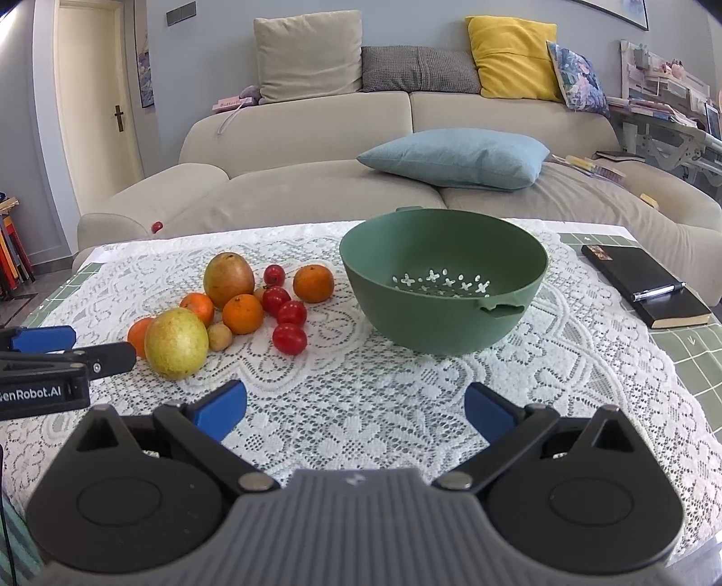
How far should the jaws open to grab the cherry tomato located at (289, 338) in inches?
1.3in

What's nearer the camera in this picture, the green colander or the cherry tomato located at (289, 338)?
The cherry tomato

distance camera the black book located at (630, 269)
Report lengths in inches.
14.7in

